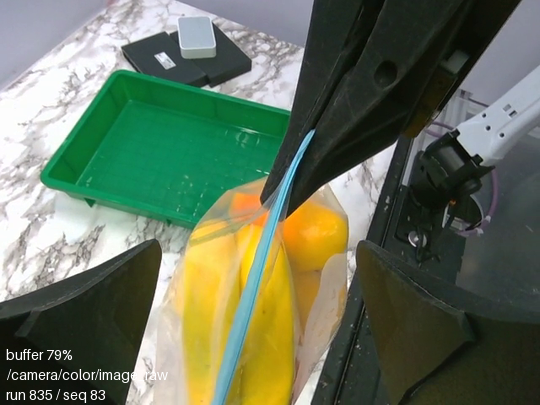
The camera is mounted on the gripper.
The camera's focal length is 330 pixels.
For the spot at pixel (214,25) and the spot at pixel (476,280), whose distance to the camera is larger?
The spot at pixel (214,25) is farther.
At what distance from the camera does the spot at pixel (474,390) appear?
The camera is 6.6 centimeters from the spot at pixel (474,390).
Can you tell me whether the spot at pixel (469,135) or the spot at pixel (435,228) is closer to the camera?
The spot at pixel (469,135) is closest.
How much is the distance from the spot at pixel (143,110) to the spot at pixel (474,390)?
roughly 65.4 centimeters
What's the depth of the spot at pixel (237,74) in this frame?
Estimated at 68.1 centimeters.
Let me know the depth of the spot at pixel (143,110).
Depth: 61.4 centimeters.
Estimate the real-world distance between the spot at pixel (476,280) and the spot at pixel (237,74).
Just about 57.9 centimeters.
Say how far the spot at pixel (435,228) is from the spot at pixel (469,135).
Roughly 17.5 centimeters.
